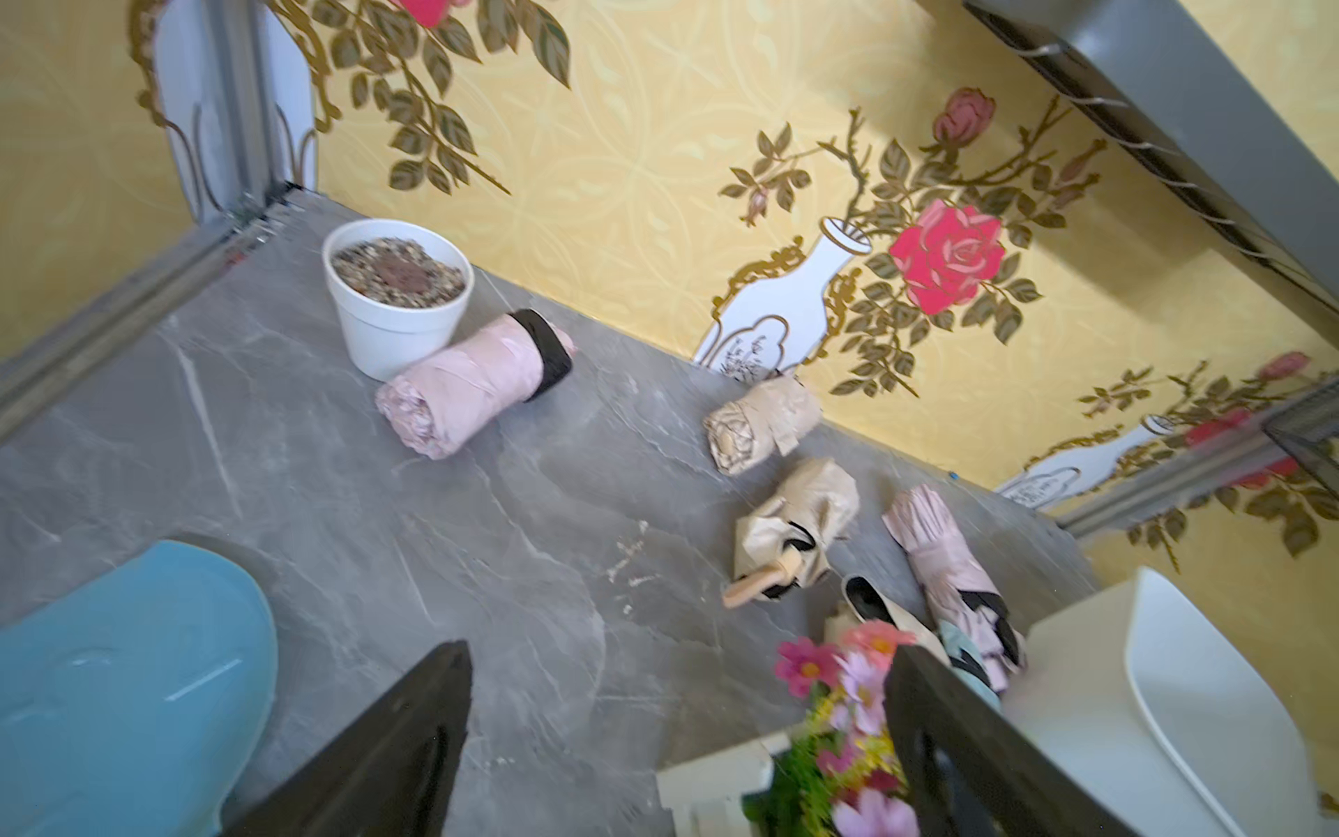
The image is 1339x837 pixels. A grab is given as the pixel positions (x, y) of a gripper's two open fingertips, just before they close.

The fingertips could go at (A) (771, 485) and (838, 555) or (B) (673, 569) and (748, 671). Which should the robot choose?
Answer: A

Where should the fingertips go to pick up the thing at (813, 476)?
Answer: [[758, 499], [817, 592]]

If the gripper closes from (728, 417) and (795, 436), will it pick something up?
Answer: No

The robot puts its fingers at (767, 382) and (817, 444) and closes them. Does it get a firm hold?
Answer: No

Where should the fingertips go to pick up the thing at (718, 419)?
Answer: [[736, 394], [788, 462]]

